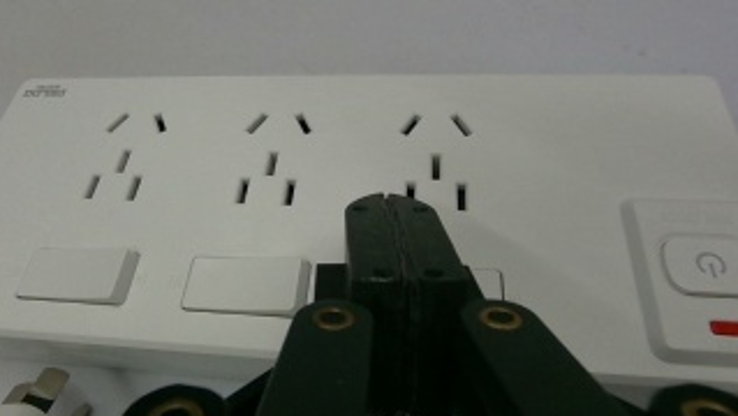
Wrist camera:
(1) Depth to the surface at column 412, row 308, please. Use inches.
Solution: 3.0
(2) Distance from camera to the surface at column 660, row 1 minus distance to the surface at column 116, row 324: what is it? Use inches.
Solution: 3.2
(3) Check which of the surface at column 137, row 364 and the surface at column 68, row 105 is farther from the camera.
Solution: surface at column 68, row 105
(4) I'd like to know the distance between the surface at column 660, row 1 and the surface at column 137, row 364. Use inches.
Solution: 8.6
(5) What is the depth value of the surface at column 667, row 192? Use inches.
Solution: 4.9
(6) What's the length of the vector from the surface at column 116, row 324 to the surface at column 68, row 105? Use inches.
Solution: 3.1
